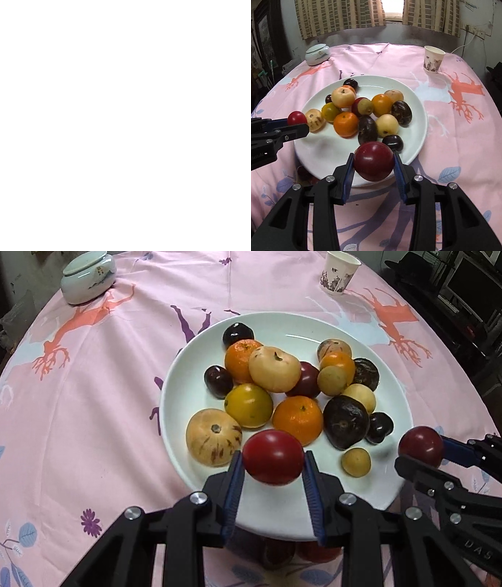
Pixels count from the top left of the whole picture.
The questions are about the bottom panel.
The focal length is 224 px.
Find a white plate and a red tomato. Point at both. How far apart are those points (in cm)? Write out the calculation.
White plate: at (388, 387), depth: about 24.2 cm
Red tomato: at (272, 457), depth: about 10.4 cm
Gap across the image: about 14.6 cm
Depth gap = 24.2 - 10.4 = 13.8 cm
Total distance = sqrt(gap across the image^2 + depth gap^2) = sqrt(14.6^2 + 13.8^2) = 20.1 cm
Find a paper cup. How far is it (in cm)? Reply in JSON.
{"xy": [339, 272], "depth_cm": 35.8}
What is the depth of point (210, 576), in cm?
12.9
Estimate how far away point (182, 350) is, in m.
0.210
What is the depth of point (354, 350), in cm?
26.8
